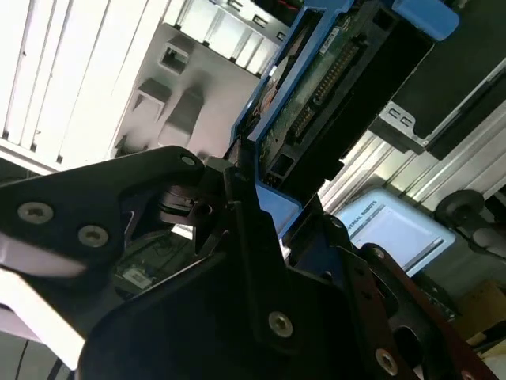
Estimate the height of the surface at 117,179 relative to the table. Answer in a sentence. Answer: It's 36.6 centimetres up.
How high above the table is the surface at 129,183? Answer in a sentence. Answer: Its height is 36.6 centimetres.
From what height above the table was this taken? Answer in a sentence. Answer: The camera is at 44.2 centimetres.
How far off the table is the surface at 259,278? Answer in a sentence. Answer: Its height is 39.1 centimetres.
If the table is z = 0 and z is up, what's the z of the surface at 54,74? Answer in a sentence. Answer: It's 0.0 centimetres up.
